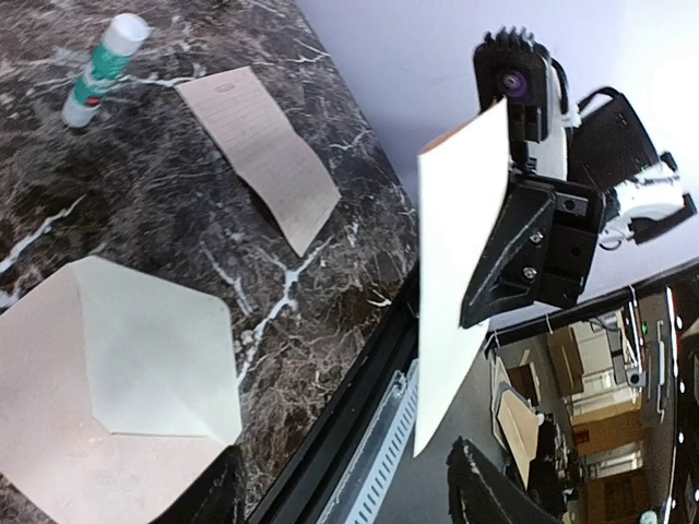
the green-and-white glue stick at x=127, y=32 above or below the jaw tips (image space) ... above
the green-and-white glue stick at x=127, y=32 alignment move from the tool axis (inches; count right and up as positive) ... -4.8, +5.6
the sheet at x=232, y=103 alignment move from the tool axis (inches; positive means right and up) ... -4.6, +3.7
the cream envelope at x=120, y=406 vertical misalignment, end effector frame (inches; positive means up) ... -2.4
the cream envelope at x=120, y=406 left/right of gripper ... left
